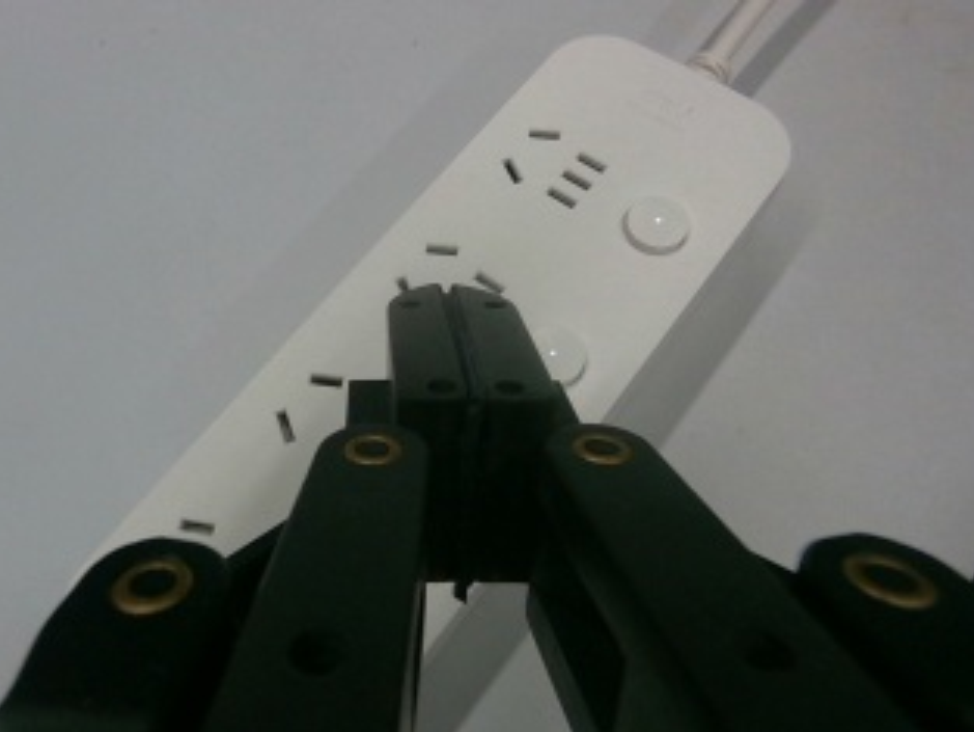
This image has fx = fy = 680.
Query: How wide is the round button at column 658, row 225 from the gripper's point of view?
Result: 15 mm
